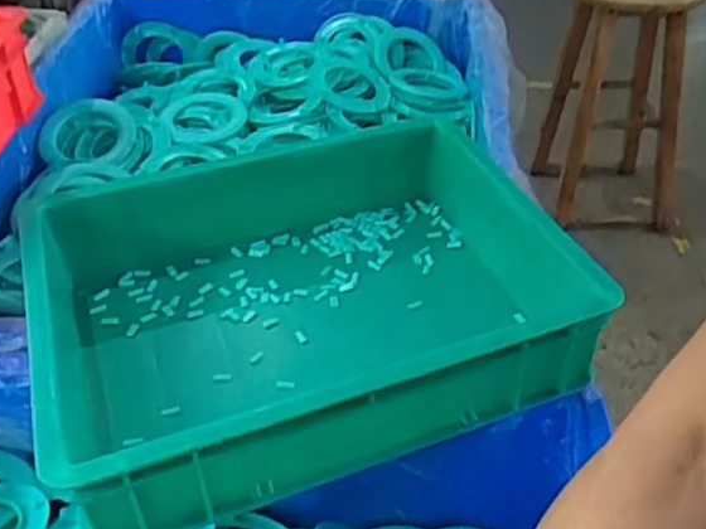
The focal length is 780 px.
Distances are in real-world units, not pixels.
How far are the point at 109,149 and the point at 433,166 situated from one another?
1.430 ft

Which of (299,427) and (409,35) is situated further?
(409,35)

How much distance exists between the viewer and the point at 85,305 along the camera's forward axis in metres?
0.594

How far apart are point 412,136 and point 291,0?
553mm

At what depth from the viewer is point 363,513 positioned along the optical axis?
2.024 ft

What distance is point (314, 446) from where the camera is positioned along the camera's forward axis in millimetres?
455

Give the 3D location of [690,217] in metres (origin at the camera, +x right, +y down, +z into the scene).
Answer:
(0.762, -0.106, 1.716)

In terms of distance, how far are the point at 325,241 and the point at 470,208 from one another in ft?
0.407

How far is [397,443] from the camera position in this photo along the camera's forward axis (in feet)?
1.579

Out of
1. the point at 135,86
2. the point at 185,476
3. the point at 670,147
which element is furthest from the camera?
the point at 670,147

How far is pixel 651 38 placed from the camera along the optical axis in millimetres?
1608

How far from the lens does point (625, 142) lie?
184.7 cm

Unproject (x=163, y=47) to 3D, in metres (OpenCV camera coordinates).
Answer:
(-0.282, -0.324, 1.160)

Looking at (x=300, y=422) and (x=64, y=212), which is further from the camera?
(x=64, y=212)

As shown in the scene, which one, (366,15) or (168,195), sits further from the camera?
(366,15)

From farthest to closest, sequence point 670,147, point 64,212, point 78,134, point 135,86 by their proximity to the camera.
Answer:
point 670,147
point 135,86
point 78,134
point 64,212

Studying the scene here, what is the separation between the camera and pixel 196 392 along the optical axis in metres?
0.528

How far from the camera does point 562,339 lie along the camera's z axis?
0.475 metres

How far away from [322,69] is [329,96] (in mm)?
62

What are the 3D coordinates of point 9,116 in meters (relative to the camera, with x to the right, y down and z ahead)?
(-0.284, -0.123, 0.656)

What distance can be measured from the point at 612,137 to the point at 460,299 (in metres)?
1.405

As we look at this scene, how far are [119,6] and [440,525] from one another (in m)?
0.876

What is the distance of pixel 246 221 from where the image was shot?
25.22 inches
